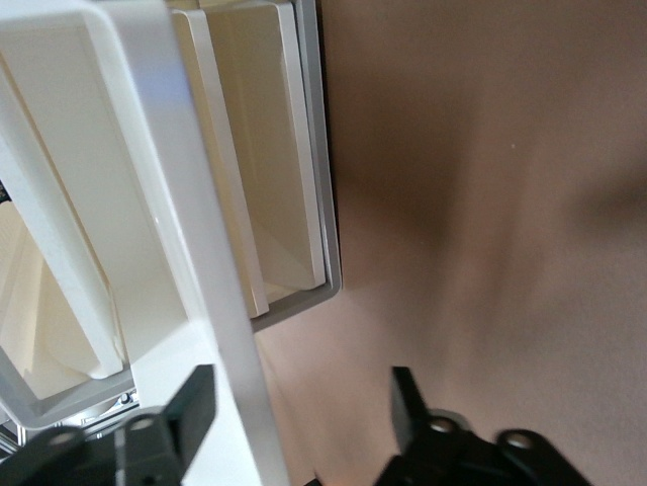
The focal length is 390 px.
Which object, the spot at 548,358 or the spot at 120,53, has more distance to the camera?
the spot at 548,358

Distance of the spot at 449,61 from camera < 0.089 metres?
nope

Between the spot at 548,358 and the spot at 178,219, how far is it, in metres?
around 0.19 metres

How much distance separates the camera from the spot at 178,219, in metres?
around 0.10 metres

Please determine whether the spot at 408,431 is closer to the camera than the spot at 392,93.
yep

